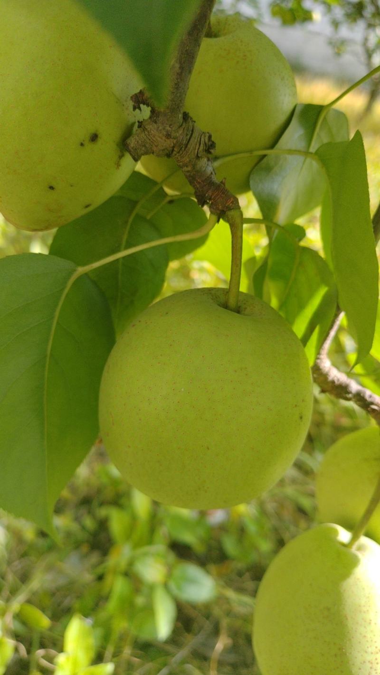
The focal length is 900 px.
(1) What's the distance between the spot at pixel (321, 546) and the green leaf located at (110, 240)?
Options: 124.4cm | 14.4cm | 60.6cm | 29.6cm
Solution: 14.4cm
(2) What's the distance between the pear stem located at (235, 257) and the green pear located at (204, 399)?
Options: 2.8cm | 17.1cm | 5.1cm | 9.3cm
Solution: 5.1cm
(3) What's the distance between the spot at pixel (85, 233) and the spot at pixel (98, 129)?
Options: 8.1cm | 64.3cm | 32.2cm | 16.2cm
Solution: 8.1cm
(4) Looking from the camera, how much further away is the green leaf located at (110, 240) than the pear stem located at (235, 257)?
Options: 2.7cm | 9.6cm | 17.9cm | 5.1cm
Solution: 5.1cm
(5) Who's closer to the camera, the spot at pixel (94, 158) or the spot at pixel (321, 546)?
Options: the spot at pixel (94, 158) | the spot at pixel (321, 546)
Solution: the spot at pixel (94, 158)
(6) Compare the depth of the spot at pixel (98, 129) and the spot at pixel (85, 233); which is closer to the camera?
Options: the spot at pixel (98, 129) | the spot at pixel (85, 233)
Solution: the spot at pixel (98, 129)
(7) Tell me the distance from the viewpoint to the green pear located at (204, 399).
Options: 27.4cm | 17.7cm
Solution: 27.4cm
